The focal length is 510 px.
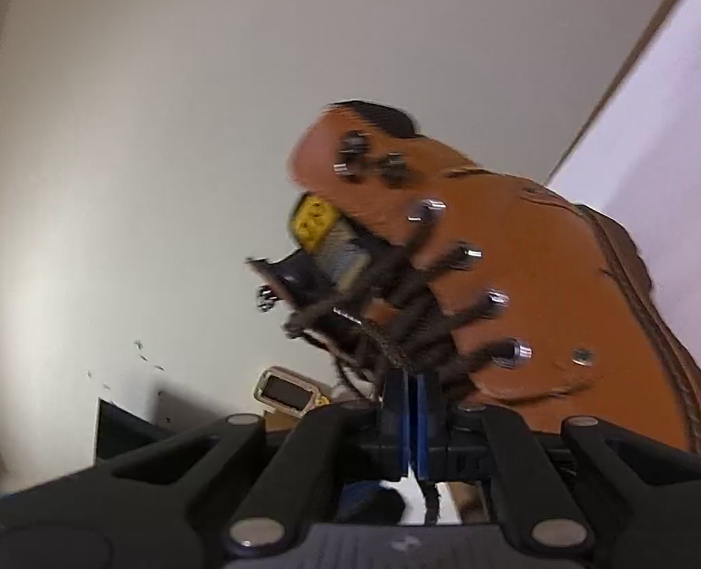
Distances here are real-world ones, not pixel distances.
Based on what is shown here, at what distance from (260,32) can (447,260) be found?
149.6cm

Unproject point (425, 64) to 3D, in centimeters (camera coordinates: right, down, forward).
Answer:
(22.0, -67.7, 146.1)

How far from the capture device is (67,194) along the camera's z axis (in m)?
1.717

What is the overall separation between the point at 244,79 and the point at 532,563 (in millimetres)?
1633

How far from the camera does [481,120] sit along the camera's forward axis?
1.567m

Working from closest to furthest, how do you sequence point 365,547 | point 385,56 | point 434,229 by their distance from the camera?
point 365,547 → point 434,229 → point 385,56

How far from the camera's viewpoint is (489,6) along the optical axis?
4.370ft

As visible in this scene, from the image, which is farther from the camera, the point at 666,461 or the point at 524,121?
the point at 524,121

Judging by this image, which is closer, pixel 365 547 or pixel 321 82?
pixel 365 547

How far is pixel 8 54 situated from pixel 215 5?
2.709ft

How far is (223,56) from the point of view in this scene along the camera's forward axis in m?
1.451

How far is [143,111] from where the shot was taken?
5.067 feet

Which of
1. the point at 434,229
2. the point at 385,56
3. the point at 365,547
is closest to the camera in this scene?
the point at 365,547

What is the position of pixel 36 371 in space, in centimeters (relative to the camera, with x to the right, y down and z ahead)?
(-165.1, 45.9, 228.4)

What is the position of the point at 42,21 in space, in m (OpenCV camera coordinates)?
(-1.084, -0.863, 1.339)

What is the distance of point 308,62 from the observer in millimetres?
1464

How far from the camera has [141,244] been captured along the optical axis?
6.020 feet

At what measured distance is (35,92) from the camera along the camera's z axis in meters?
1.484

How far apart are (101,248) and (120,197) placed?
25.9 cm

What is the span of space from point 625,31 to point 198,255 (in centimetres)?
168.7

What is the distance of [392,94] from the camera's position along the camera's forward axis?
1.528 meters

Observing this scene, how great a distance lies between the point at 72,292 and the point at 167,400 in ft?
2.334
